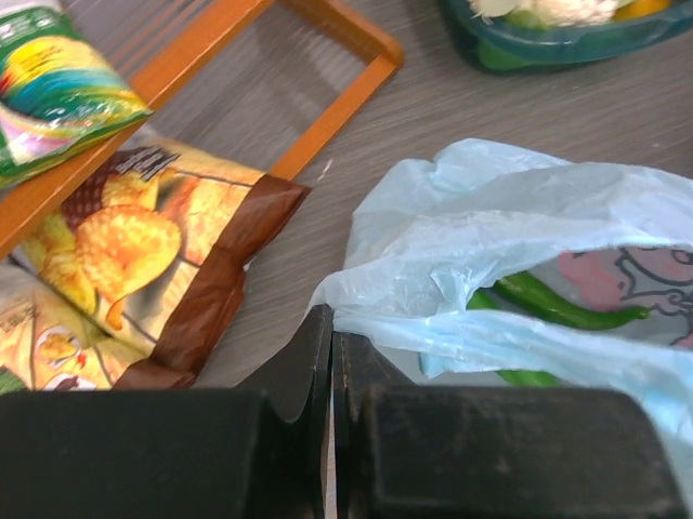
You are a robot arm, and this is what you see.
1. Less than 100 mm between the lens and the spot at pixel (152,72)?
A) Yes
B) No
B
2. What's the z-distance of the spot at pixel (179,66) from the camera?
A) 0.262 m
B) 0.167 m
A
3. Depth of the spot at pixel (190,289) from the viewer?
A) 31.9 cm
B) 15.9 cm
A
